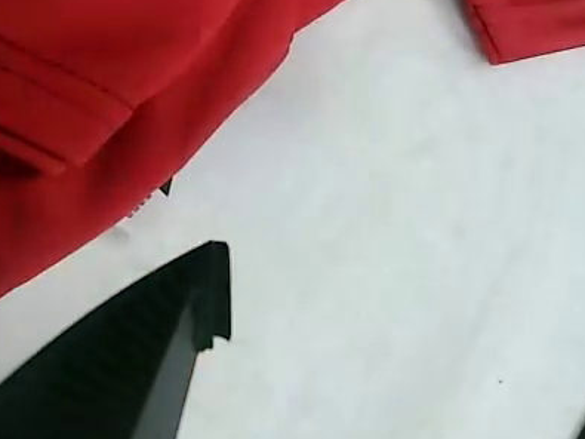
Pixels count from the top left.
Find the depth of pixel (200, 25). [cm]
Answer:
Around 17.0 centimeters
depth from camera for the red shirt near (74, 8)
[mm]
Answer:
Around 156 millimeters
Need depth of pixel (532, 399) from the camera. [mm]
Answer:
Around 224 millimeters
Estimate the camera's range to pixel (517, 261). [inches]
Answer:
Around 8.6 inches
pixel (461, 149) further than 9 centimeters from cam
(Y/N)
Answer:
Y
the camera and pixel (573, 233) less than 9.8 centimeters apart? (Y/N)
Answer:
N
